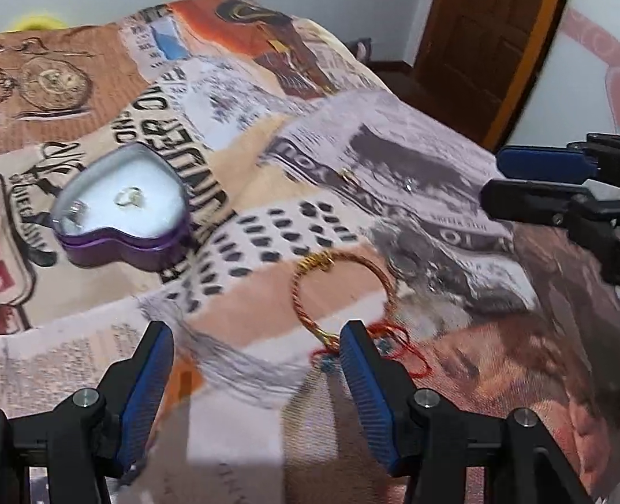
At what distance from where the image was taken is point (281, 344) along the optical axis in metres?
0.163

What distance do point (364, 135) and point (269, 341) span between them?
0.792 feet

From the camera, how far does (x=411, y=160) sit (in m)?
0.327

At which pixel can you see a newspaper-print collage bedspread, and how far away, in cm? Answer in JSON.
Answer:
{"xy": [372, 144], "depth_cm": 33.1}

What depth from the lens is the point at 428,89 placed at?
6.421ft

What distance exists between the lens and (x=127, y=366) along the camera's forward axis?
0.084 metres

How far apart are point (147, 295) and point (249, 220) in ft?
0.273

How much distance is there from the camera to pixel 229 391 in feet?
0.471

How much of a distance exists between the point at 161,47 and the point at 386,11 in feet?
5.393

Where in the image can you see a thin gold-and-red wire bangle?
(339, 295)

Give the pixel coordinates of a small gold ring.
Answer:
(129, 195)

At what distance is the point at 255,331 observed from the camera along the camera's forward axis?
16.7cm

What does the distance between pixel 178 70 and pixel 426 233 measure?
0.364 metres

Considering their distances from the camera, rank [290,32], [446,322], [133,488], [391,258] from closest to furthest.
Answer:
[133,488]
[446,322]
[391,258]
[290,32]

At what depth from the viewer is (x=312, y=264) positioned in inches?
7.87

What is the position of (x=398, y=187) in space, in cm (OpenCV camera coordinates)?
(7.7, -5.4, 29.5)

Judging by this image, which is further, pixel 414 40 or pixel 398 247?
pixel 414 40

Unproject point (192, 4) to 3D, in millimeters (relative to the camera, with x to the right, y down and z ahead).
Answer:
(-235, -538, 601)

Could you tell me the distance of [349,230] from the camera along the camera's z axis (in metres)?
0.226

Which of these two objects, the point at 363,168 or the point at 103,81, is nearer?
the point at 363,168
